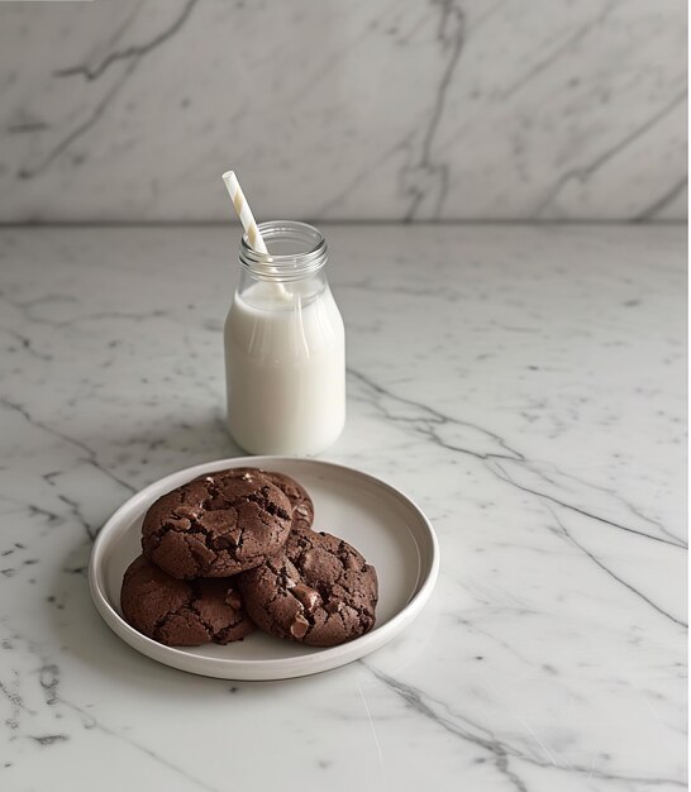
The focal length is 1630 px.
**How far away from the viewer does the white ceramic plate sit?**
0.930 meters

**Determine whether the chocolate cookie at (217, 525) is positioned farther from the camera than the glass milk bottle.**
no

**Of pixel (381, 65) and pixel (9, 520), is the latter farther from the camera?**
no

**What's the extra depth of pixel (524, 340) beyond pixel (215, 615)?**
0.337 meters

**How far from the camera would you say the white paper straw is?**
0.937 meters

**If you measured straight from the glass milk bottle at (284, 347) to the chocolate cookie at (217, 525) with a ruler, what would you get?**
0.160 meters

